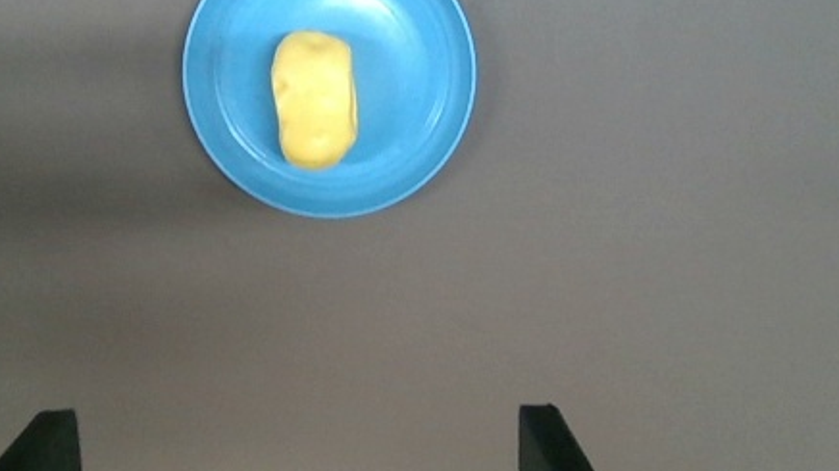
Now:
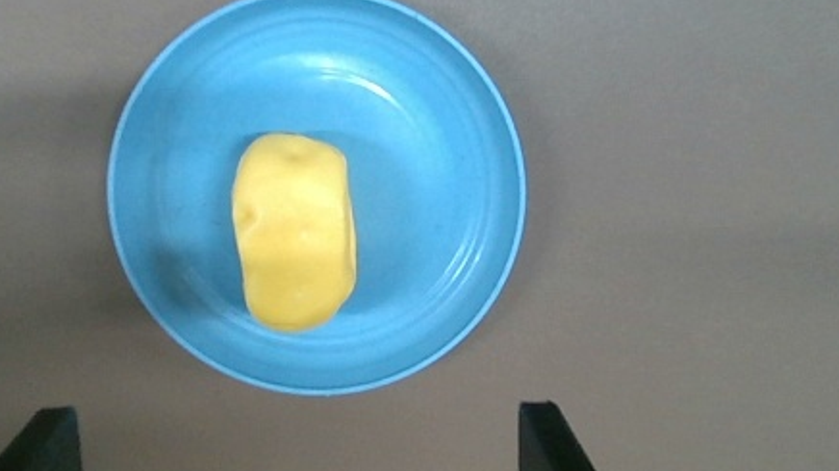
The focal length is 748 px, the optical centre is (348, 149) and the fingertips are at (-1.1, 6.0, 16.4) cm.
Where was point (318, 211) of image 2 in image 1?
[332, 83]
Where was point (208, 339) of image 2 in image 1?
[254, 179]
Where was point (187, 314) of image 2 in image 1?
[240, 162]
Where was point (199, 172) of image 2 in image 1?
[246, 61]
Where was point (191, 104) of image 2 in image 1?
[239, 13]
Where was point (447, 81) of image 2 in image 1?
out of view
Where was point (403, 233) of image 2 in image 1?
[390, 104]
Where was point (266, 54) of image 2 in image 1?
out of view
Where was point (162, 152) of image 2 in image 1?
[220, 48]
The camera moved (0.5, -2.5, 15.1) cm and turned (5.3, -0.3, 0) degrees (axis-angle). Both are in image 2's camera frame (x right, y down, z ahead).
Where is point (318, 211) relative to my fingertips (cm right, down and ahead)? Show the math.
Same point in image 1: (332, 83)
Lens distortion: small
With the camera's turn undone = (332, 83) rotated by (-5.3, 0.3, 0) degrees = (336, 152)
Shift in y = 152 - 211 = -59 px
Pixels from centre = 152 - 149 = 3 px
Depth = (focal length · move down - pixels from centre · move ahead) / shift = (748 · (-2.5) - 3 · 15.1) / (-59) = (-1870 - 45.3) / (-59) = -1915.3 / (-59) = 32.5 cm
Right of the camera = (x - centre x) · depth / focal length = (318 - 348) · 32.5 / 748 = -1.3 cm
Down from the camera = (y - centre y) · depth / focal length = (211 - 149) · 32.5 / 748 = 2.7 cm
From the fingertips = (right, down, depth) - fingertips = (-1.3, 2.7, 32.5) - (-1.1, 6.0, 16.4) = (-0.2, -3.3, 16.1) cm
Between the fingers? no
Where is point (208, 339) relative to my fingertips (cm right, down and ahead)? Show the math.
Same point in image 1: (254, 179)
Lens distortion: small
With the camera's turn undone = (254, 179) rotated by (-5.3, 0.3, 0) degrees = (257, 249)
Shift in y = 249 - 339 = -90 px
Pixels from centre = 249 - 149 = 100 px
Depth = (focal length · move down - pixels from centre · move ahead) / shift = (748 · (-2.5) - 100 · 15.1) / (-90) = (-1870 - 1510) / (-90) = -3380 / (-90) = 37.6 cm
Right of the camera = (x - centre x) · depth / focal length = (208 - 348) · 37.6 / 748 = -7.0 cm
Down from the camera = (y - centre y) · depth / focal length = (339 - 149) · 37.6 / 748 = 9.6 cm
From the fingertips = (right, down, depth) - fingertips = (-7.0, 9.6, 37.6) - (-1.1, 6.0, 16.4) = (-5.9, 3.6, 21.2) cm
Between the fingers? no
